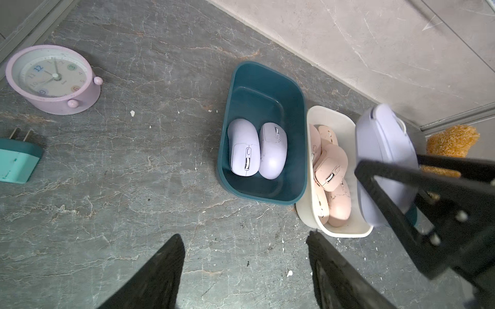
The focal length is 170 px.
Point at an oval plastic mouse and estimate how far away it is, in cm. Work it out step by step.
Position in the image: (241, 130)
Edge pixels: (241, 118), (246, 176)
Span in the image = √((246 - 241)² + (176 - 118)²) = 58 px
Real span ≈ 10.5 cm
Depth = focal length · real span / span in the image = 170 · 10.5 / 58 = 30.8 cm
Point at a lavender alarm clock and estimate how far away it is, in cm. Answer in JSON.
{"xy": [49, 73], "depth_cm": 24.1}
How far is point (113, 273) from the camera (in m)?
0.226
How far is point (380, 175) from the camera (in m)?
0.137
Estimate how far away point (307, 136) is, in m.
0.339
